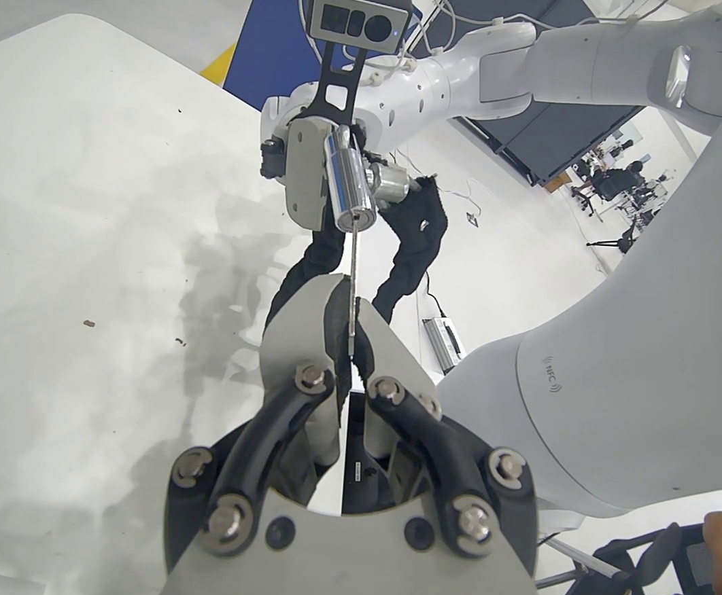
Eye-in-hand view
The range from the camera to the surface at (461, 134) is 152.6 inches.
From the viewpoint, the surface at (567, 292) is farther than the surface at (48, 189) by approximately 109.3 inches.
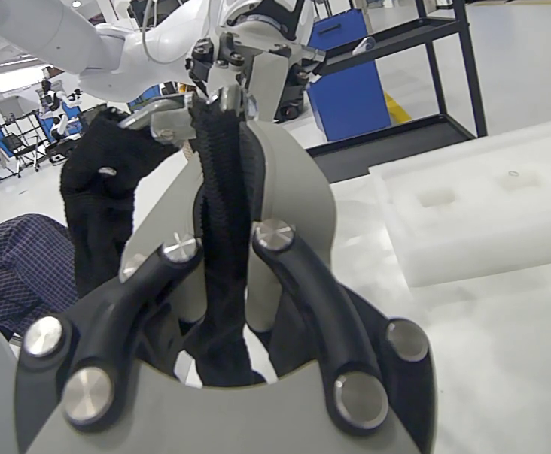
The range from the camera to the surface at (45, 341) is 2.8 inches.
From the viewpoint, the black metal shelf seen at (447, 24) is farther than the white foam tray seen at (545, 188) by approximately 16.6 inches.
